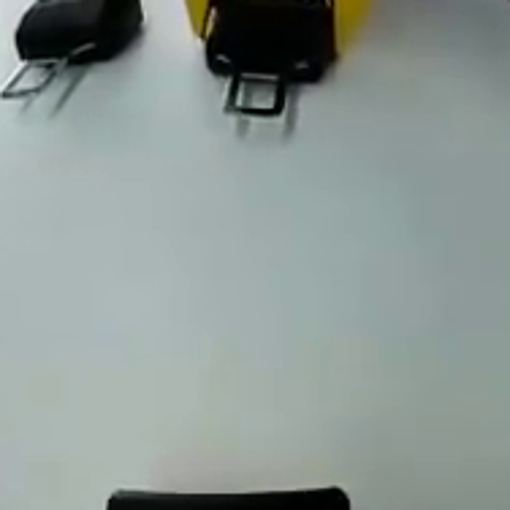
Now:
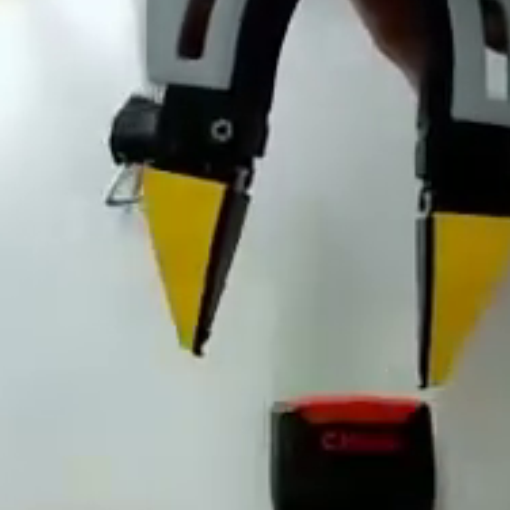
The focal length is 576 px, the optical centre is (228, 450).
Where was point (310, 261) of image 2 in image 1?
[224, 148]
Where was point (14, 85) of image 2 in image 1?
out of view
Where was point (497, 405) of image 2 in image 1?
[439, 307]
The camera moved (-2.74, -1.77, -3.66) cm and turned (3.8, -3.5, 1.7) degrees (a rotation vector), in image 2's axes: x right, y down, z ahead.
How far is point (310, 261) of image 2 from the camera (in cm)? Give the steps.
In image 1: (224, 148)
Lens distortion: too large to triangulate
Estimated depth ≈ 23.1 cm
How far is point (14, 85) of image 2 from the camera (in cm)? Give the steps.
In image 1: out of view, so can't triangulate
Estimated depth ≈ 34.4 cm
